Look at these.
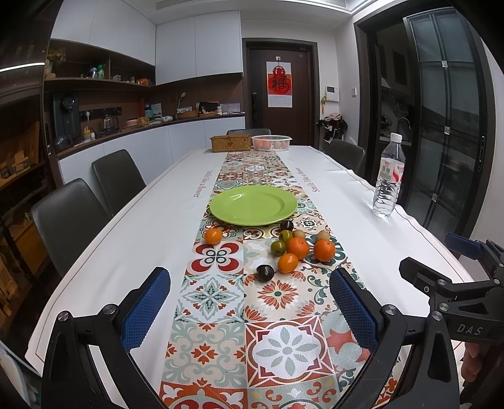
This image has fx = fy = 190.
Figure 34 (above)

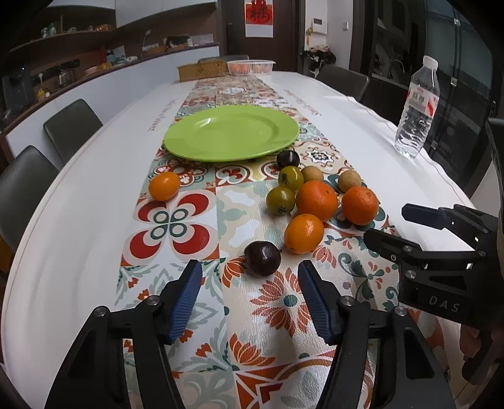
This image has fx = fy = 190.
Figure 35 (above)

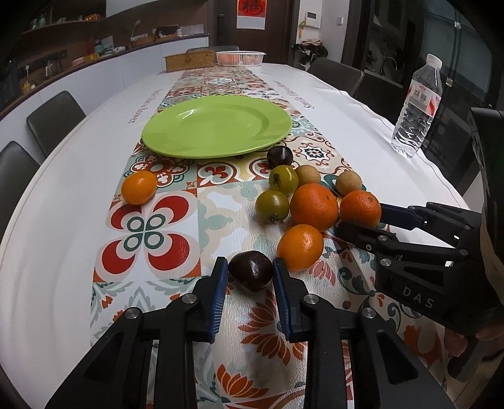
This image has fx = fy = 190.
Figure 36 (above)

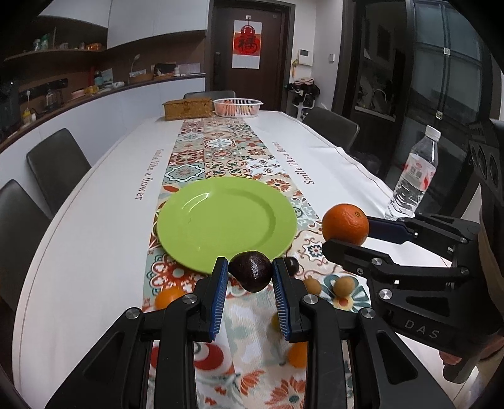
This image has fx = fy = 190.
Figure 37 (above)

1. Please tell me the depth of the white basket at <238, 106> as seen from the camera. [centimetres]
approximately 88.4 centimetres
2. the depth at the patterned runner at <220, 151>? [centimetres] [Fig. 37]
approximately 54.5 centimetres
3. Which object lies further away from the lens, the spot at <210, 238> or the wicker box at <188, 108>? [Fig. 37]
the wicker box at <188, 108>
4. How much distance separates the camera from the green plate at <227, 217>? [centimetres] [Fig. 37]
approximately 32.2 centimetres
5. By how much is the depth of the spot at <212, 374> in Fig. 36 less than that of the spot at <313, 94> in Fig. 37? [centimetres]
169.1 centimetres
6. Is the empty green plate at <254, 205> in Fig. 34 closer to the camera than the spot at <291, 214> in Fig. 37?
no
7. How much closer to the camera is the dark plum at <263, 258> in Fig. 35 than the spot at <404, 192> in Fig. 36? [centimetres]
6.8 centimetres
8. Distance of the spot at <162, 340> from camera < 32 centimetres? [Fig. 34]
yes
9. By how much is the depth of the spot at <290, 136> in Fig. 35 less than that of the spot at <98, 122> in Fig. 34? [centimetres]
94.7 centimetres
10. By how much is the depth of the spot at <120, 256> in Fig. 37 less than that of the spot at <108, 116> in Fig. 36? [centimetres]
11.4 centimetres
